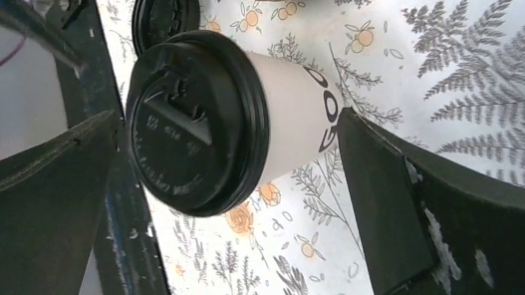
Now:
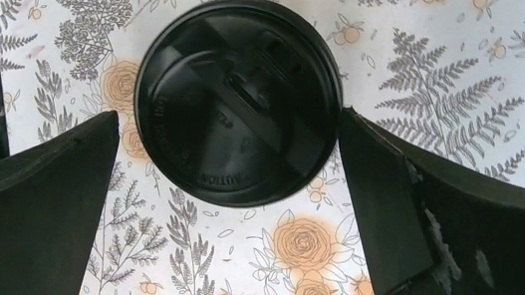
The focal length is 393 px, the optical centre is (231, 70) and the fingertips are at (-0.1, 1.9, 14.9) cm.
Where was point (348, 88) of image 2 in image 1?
[384, 91]
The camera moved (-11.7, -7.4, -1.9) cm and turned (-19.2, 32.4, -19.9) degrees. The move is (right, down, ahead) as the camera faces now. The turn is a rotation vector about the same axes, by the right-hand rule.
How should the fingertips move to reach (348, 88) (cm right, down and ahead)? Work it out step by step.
Same point in image 1: (384, 91)
Lens distortion: small
Without the rotation = (384, 91) rotated by (19.2, -32.4, 19.9) degrees = (165, -31)
Shift in x = 165 - 348 = -183 px
Pixels from centre = 165 - 231 = -66 px
Depth = (focal length * move right - pixels from centre * move ahead) / shift = (393 * (-11.7) - (-66) * (-1.9)) / (-183) = (-4598.1 - 125.4) / (-183) = -4723.5 / (-183) = 25.8 cm
Right of the camera = (x - centre x) * depth / focal length = (348 - 231) * 25.8 / 393 = 7.7 cm
Down from the camera = (y - centre y) * depth / focal length = (88 - 70) * 25.8 / 393 = 1.2 cm
From the fingertips = (right, down, depth) - fingertips = (7.7, 1.2, 25.8) - (-0.1, 1.9, 14.9) = (7.8, -0.7, 10.9) cm
Is that point where the fingertips would close? no
